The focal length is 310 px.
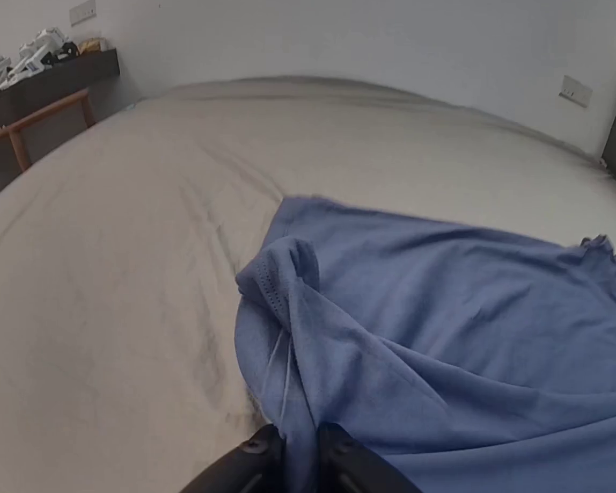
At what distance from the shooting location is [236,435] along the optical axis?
170 mm

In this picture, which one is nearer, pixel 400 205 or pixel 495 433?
pixel 495 433

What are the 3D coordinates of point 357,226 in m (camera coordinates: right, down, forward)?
(0.056, -0.023, 0.345)

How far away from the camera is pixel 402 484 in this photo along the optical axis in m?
0.059

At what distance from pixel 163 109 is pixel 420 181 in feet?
2.567

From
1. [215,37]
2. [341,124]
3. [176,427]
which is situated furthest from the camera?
[215,37]

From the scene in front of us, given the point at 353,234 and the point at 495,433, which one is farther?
the point at 353,234

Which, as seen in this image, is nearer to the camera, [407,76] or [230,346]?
[230,346]

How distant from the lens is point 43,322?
8.89 inches

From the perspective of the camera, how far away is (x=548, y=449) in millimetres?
138

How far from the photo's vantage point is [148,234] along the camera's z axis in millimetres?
332

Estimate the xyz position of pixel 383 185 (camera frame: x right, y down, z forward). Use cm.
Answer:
(11.1, -9.2, 44.2)

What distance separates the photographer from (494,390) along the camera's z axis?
17.3 centimetres

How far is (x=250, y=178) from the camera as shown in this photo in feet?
1.436

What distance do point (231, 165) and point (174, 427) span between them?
39.7 cm

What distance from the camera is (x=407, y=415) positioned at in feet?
0.515

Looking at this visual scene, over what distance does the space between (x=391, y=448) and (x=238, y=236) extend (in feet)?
0.846

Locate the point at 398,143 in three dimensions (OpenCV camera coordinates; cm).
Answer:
(18.6, -21.6, 59.7)

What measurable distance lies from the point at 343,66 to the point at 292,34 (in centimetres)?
23.4

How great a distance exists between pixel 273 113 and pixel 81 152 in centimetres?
48.3

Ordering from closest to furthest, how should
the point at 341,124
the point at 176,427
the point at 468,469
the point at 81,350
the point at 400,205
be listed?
the point at 468,469, the point at 176,427, the point at 81,350, the point at 400,205, the point at 341,124

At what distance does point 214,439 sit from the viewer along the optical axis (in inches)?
6.57

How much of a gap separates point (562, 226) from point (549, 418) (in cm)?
40.0
